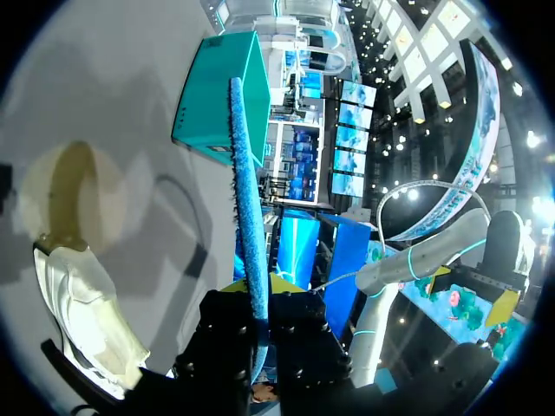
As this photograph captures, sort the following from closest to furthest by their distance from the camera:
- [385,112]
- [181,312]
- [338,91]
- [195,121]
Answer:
1. [195,121]
2. [181,312]
3. [385,112]
4. [338,91]

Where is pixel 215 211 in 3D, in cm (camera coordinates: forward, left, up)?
(63.0, 19.9, -1.2)

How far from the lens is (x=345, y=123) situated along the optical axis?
6.22 meters

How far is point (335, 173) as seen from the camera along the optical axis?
6.58m

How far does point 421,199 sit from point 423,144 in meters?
1.69

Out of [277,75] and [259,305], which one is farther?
[277,75]

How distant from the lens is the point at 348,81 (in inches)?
222.22

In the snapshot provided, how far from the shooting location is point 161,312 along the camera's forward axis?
316 millimetres

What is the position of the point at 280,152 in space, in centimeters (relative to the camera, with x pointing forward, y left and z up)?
(662.8, -32.4, 203.3)

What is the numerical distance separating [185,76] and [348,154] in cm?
708.5

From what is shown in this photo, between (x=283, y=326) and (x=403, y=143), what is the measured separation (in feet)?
22.55

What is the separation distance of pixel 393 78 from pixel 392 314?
8112 millimetres

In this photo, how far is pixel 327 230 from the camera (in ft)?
8.94

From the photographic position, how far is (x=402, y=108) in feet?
14.66

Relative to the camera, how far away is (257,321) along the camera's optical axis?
0.206ft

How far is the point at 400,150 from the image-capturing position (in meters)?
4.96

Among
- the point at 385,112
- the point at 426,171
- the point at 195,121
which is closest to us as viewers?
the point at 195,121

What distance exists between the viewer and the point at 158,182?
0.31 m

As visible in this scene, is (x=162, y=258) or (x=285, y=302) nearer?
(x=285, y=302)

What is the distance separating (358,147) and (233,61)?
722.6cm

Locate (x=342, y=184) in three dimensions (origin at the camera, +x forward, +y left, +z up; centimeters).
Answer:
(658.9, -270.6, 89.2)

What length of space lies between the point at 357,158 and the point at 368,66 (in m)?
4.31

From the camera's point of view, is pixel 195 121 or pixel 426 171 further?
pixel 426 171
